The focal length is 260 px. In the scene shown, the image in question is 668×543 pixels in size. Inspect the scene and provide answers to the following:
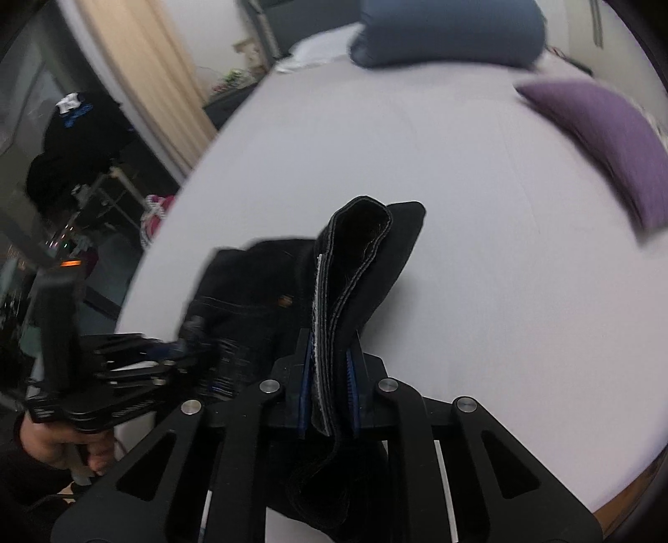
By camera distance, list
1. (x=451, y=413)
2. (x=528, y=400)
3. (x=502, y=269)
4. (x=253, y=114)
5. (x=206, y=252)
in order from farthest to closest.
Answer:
(x=253, y=114), (x=206, y=252), (x=502, y=269), (x=528, y=400), (x=451, y=413)

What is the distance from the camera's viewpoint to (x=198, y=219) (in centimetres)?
39.8

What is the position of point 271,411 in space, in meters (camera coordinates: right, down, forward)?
(-0.017, 0.043, 0.069)

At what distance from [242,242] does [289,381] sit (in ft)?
0.885

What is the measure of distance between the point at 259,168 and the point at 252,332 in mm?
318

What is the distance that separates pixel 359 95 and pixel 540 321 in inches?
23.43

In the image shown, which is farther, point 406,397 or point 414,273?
point 414,273

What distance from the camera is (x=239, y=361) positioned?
0.202 m

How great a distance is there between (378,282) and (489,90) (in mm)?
629

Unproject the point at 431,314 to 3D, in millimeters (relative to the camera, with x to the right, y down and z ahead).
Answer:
(89, 39, 207)

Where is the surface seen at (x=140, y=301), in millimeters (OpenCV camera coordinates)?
(-304, 52, 337)

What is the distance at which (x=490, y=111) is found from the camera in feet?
1.144

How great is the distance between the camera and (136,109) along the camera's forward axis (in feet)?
3.325

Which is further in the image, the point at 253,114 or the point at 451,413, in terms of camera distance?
the point at 253,114

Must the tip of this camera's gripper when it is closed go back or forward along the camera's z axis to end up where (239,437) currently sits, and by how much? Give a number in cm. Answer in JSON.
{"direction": "back", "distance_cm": 7.6}

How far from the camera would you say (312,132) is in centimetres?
44.8

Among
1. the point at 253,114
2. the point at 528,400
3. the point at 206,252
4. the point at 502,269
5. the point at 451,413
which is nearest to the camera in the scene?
the point at 451,413

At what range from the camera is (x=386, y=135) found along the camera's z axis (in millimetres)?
370

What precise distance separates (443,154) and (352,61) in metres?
0.839

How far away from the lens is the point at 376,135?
37.7 centimetres

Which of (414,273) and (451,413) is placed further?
(414,273)

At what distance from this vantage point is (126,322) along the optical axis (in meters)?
0.326

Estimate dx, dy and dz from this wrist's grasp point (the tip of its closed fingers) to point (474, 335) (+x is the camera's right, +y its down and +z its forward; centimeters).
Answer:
(12.1, 1.8, 5.6)

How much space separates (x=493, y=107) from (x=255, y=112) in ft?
2.233

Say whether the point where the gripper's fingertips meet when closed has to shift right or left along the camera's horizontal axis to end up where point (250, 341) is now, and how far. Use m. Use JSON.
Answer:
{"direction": "left", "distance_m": 0.067}

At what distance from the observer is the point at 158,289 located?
1.107ft

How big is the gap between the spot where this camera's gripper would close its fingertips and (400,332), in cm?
10.0
